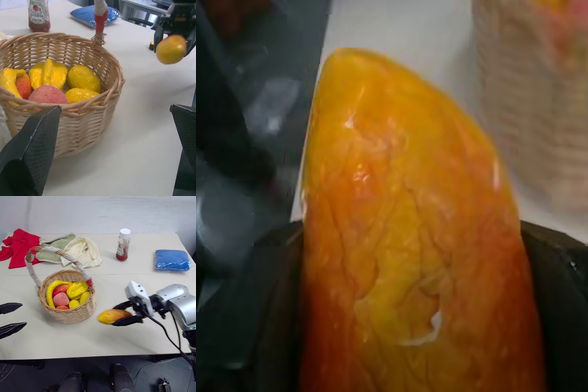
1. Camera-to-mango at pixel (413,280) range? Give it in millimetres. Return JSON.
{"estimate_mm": 68}
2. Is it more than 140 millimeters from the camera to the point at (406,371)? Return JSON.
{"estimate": false}
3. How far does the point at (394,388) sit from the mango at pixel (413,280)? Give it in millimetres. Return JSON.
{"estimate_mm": 17}
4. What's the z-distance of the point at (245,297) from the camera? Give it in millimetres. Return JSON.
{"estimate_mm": 62}
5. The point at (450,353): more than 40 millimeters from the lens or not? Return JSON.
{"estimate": true}
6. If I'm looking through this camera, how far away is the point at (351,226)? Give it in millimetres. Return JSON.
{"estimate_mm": 72}
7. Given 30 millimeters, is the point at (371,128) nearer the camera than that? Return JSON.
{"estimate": false}
